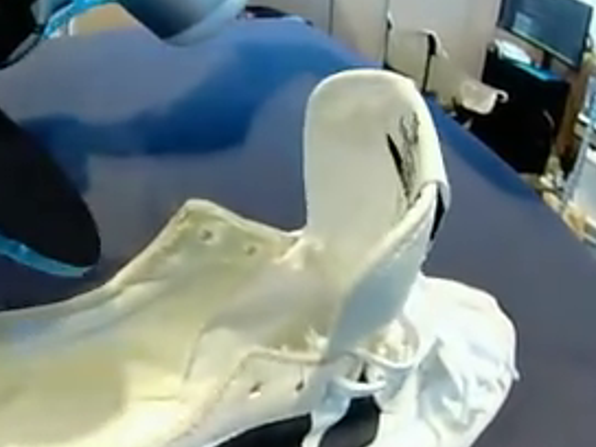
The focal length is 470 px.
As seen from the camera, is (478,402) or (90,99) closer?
(478,402)

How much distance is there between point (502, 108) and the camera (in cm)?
227.7

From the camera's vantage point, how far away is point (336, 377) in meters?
0.14

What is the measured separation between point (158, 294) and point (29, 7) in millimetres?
135

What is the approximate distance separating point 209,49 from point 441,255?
1.731ft

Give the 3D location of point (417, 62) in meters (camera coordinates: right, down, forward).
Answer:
(0.588, -0.734, 2.005)

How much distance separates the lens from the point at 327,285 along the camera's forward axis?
0.17 meters

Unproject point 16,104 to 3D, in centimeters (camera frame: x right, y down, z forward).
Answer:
(-34.6, -17.2, 51.0)

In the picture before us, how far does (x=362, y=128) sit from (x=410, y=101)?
2.4 cm

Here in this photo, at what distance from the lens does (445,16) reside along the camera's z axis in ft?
7.35

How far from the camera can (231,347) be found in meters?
0.18

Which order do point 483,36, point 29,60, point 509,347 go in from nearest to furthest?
point 509,347 → point 29,60 → point 483,36

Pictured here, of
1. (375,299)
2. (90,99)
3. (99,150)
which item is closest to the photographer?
(375,299)

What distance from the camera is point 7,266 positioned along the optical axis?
0.906 feet

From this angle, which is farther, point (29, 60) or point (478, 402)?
point (29, 60)

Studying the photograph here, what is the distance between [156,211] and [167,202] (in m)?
0.01

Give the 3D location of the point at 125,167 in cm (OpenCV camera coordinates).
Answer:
(-15.0, -5.3, 39.3)

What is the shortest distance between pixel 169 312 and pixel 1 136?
89 millimetres

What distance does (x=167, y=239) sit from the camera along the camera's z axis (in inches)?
6.03

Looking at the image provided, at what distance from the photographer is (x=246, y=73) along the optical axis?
2.052 ft

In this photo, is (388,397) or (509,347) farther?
(509,347)

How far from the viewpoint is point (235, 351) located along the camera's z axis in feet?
0.60

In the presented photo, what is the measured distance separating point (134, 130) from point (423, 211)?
420 mm
